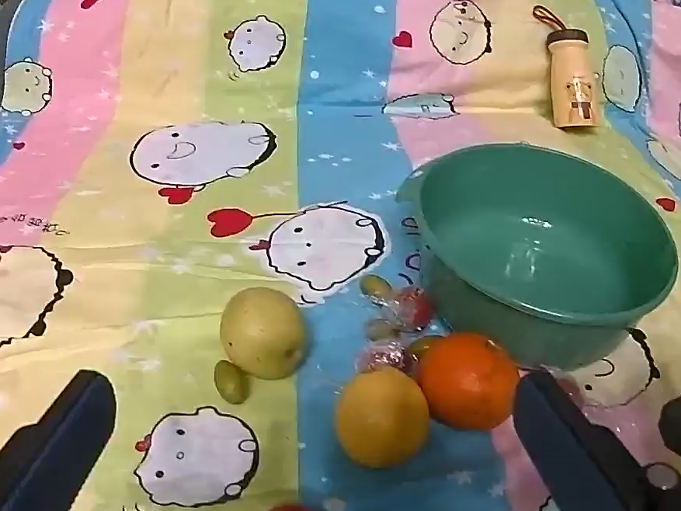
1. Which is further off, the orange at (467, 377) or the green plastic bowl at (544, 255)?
The green plastic bowl
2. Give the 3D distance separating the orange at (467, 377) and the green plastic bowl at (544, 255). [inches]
7.9 in
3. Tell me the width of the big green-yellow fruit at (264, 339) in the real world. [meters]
0.053 m
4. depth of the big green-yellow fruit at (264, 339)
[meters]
0.281 m
